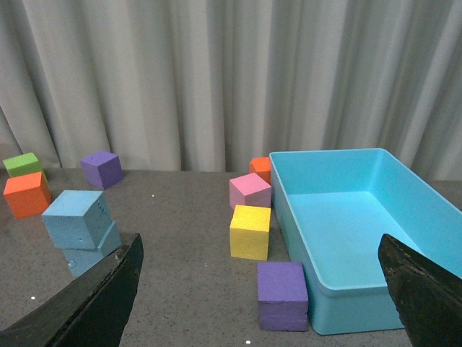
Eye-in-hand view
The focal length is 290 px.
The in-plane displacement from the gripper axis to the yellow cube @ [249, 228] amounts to 18 mm right and 209 mm down.
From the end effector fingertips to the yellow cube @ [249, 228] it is 331 mm.
